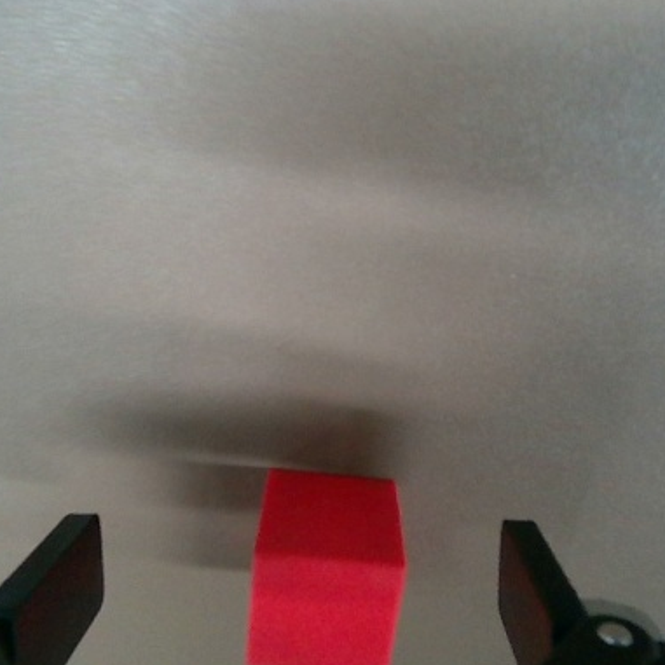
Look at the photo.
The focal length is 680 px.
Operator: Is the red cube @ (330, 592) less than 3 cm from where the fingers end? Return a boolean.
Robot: True
